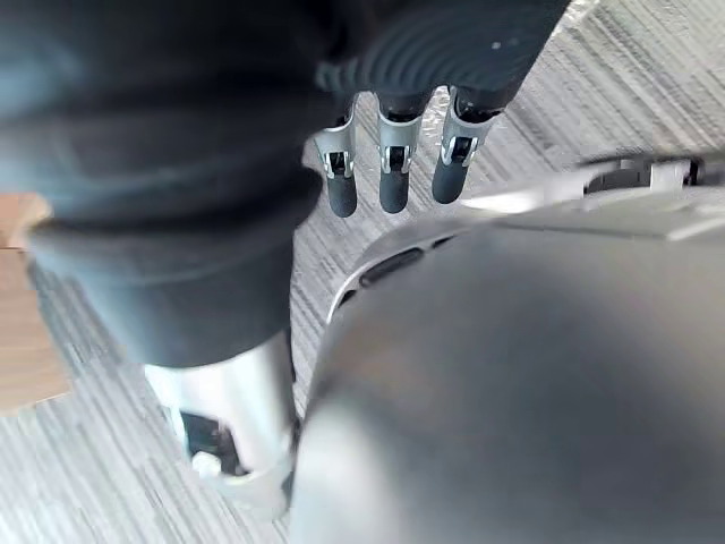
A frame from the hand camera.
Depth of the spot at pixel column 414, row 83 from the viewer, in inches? ~3 inches
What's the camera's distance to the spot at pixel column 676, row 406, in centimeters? ~6 centimeters
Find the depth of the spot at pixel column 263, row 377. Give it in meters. ~0.07 meters
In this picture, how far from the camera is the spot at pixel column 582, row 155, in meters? ~0.48 meters
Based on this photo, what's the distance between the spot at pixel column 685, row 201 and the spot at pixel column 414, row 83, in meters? ~0.15 meters
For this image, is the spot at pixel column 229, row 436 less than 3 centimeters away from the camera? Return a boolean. false
